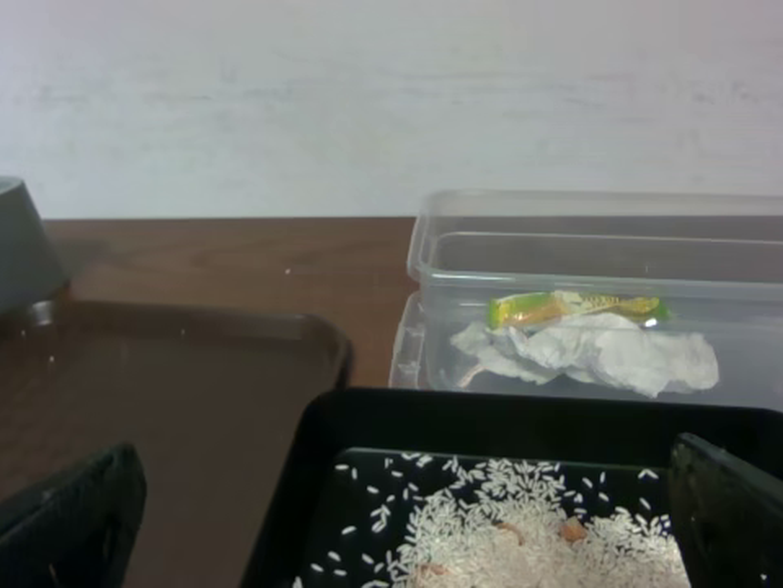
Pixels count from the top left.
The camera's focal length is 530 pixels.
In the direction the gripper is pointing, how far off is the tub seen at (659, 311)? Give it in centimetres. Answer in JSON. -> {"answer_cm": 27.0}
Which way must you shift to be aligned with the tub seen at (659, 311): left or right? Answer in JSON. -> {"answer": "right"}
